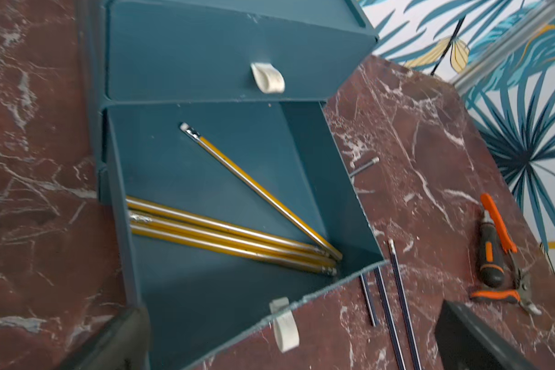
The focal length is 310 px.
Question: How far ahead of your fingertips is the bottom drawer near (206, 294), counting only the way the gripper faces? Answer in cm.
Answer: 9.6

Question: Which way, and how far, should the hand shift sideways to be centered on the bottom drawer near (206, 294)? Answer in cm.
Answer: left: 6.5

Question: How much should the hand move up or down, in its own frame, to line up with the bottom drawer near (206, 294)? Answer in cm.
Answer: down: 11.3

